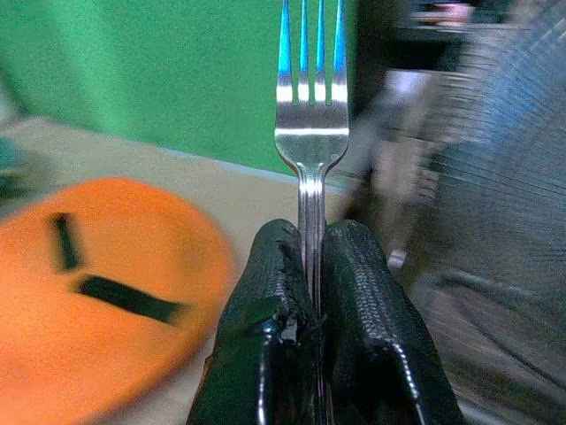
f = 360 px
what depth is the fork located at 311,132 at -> 119 millimeters
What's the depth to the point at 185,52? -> 309 millimeters
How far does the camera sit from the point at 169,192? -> 309 millimeters
